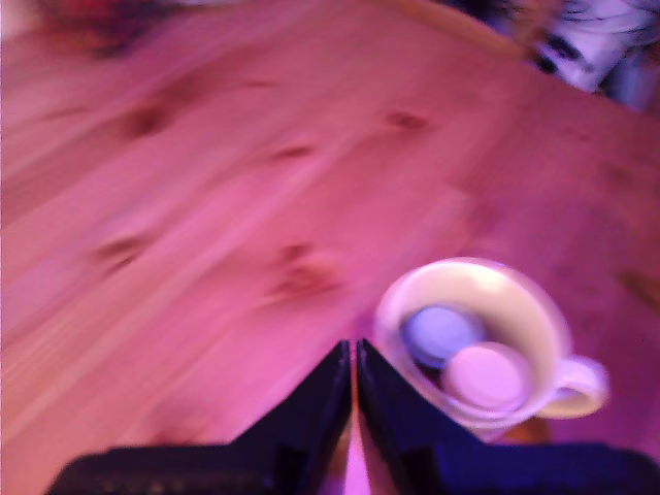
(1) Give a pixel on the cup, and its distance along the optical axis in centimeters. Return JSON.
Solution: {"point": [475, 350], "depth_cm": 23}
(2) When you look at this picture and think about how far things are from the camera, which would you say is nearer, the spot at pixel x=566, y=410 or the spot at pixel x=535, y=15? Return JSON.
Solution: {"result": "spot at pixel x=566, y=410"}
